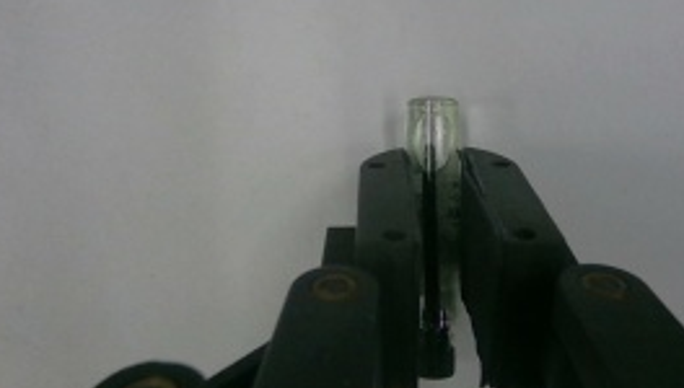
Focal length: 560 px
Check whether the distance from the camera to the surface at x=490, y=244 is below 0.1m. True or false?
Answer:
True.
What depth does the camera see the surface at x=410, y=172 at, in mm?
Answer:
It's 92mm away.
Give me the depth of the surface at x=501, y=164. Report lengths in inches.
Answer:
Roughly 3.6in from the viewpoint.
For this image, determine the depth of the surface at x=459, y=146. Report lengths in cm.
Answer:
9.5cm or so.
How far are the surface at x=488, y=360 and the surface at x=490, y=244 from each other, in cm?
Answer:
About 1.6cm.
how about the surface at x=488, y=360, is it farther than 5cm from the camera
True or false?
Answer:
True.
